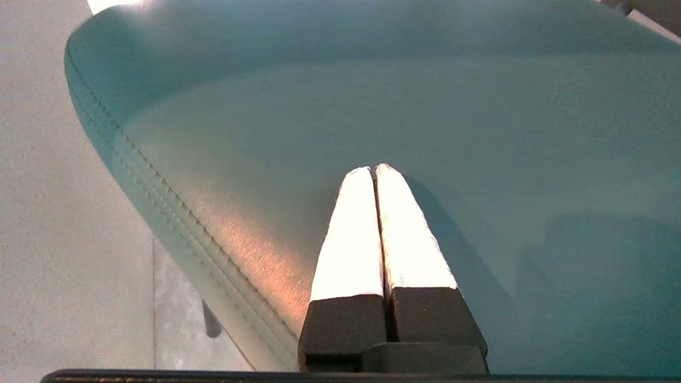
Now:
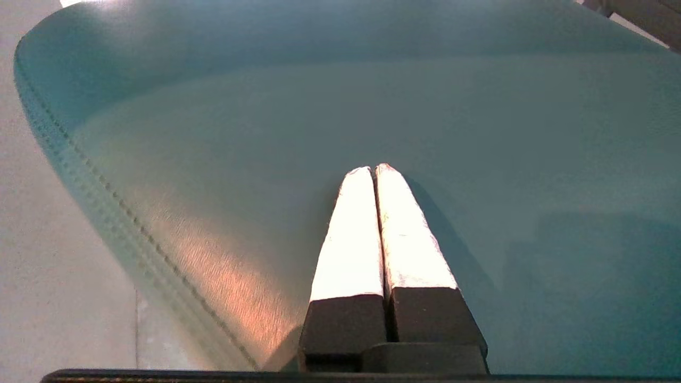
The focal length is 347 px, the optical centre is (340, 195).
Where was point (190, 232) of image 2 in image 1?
[234, 215]
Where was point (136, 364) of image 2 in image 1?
[155, 352]
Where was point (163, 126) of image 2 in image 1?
[205, 120]
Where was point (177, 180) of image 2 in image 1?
[221, 169]
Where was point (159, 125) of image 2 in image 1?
[201, 119]
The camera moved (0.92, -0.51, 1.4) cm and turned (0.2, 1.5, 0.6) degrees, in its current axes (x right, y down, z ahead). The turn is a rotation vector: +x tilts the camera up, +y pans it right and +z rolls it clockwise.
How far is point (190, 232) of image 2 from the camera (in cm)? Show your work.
Same point in image 1: (234, 215)
Lens distortion: small
Without the rotation = (234, 215) rotated by (-0.2, -1.5, -0.6) degrees = (224, 218)
Disparity in x = 224 − 190 = 34 px
Pixels from centre = 224 − 340 = -116 px
Depth = (focal length × move right − pixels from centre × move ahead) ÷ disparity = (347 × 0.92 − (-116) × 1.4) ÷ 34 = (319.24 − (-162.4)) ÷ 34 = 481.64 ÷ 34 = 14.2 cm
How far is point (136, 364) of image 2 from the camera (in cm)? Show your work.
Same point in image 1: (155, 352)
Lens distortion: small
Without the rotation = (155, 352) rotated by (-0.2, -1.5, -0.6) degrees = (145, 358)
Disparity in x = 145 − 136 = 9 px, too small to triangulate
Depth ≈ 62.4 cm
